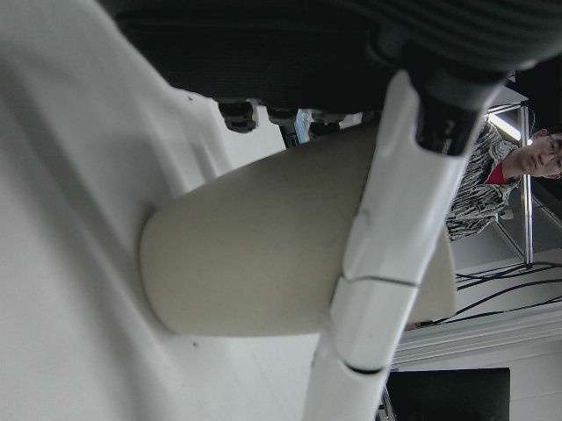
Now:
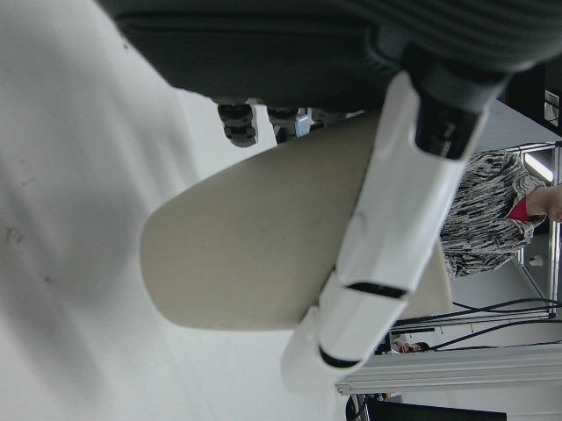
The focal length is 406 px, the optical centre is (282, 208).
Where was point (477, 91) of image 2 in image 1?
on the gripper
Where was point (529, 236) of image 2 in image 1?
[506, 198]
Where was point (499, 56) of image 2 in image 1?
on the gripper
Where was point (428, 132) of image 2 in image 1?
on the gripper
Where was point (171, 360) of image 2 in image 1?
[264, 385]
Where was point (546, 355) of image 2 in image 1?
[547, 315]
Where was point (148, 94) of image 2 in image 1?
[207, 140]
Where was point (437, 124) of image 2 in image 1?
on the gripper
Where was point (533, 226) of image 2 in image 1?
[510, 189]
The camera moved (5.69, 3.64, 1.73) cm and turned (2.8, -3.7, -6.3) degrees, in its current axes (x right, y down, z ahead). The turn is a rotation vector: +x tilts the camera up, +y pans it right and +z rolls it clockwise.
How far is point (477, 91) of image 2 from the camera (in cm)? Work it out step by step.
Same point in image 1: it moves with the camera, so can't triangulate
Estimated depth ≈ 7.1 cm
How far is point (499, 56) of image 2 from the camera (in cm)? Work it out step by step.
Same point in image 1: it moves with the camera, so can't triangulate
Estimated depth ≈ 6.7 cm
